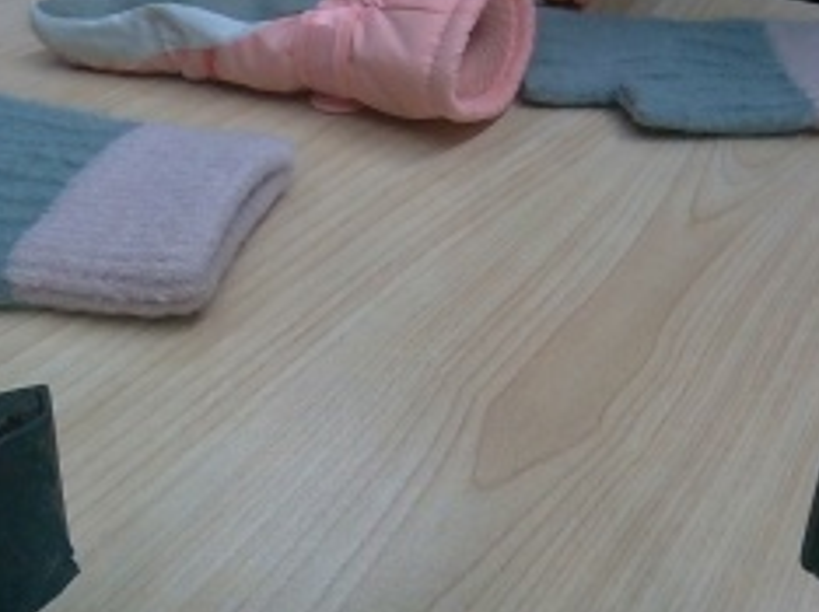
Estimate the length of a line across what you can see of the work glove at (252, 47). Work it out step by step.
Actual size ~ 18.5 cm
Opposite edges: (47, 47), (530, 47)
Size in the image = 530 - 47 = 483 px
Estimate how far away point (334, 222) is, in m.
0.227
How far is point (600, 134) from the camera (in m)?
0.272
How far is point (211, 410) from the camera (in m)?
0.169
